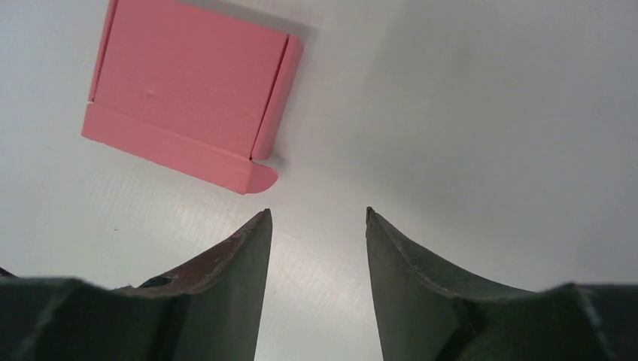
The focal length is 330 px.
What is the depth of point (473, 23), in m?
0.206
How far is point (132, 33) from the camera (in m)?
0.211
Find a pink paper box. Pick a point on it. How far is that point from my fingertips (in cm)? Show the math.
Where the fingertips would meet: pixel (318, 217), depth ≈ 14.9 cm
Pink paper box: pixel (195, 68), depth ≈ 20.7 cm
Ahead = object depth - fingertip depth = 20.7 - 14.9 = 5.8 cm
Right of the fingertips ≈ -7.9 cm
Down from the fingertips ≈ -8.9 cm
Total distance = √(ahead² + right² + down²) = √(5.8² + (-7.9)² + (-8.9)²) = 13.2 cm
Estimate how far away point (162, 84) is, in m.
0.211
